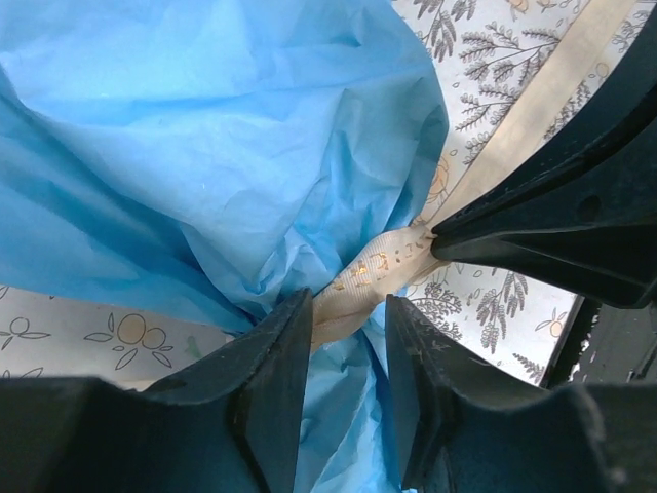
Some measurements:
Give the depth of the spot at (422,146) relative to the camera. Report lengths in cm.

16.5 centimeters.

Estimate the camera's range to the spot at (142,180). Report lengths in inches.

4.4 inches.

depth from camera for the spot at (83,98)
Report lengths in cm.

10.5 centimeters.

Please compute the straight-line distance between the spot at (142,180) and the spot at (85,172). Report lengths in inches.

0.9 inches.

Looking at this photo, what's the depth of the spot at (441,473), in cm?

6.3 centimeters.

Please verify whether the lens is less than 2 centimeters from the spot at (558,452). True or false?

False.

